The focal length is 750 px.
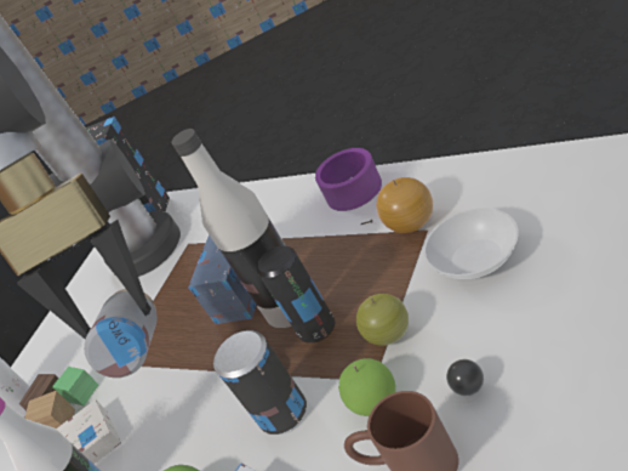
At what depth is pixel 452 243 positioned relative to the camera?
0.992 meters

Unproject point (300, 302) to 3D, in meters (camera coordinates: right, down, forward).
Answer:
(-0.017, 0.083, 0.923)

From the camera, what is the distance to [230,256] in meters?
0.941

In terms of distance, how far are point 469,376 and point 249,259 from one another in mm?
308

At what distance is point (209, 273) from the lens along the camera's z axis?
1.037 m

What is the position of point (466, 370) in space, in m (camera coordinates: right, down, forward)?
(0.161, 0.143, 0.798)

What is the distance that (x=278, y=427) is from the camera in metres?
0.872

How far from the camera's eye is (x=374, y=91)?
263.7 centimetres

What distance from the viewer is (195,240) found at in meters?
1.269

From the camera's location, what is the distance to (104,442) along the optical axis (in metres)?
0.969

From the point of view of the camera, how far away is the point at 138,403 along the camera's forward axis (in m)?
1.027

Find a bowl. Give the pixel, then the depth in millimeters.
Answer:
(471,243), 987 millimeters

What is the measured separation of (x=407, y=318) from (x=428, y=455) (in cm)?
21.4

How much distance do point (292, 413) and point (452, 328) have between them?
21.5 cm
